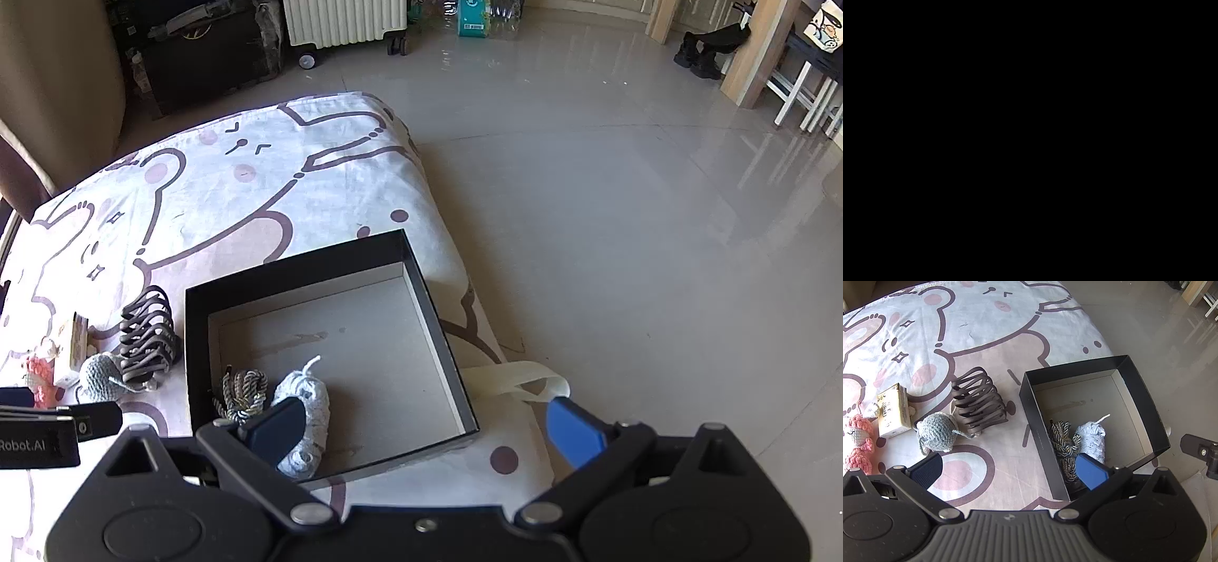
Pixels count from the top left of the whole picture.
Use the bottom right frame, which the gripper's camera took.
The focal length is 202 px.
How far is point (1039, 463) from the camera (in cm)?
29.0
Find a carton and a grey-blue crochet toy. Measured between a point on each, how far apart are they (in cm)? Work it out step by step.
Carton: pixel (893, 412), depth ≈ 27.1 cm
Grey-blue crochet toy: pixel (938, 431), depth ≈ 24.6 cm
Offset across the image ≈ 8.8 cm
Depth offset = 27.1 - 24.6 = 2.5 cm
Total distance = sqrt(offset across the image^2 + depth offset^2) = sqrt(8.8^2 + 2.5^2) = 9.1 cm
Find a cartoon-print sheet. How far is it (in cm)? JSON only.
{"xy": [983, 318], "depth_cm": 40.1}
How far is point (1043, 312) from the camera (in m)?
0.425
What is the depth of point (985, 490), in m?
0.270
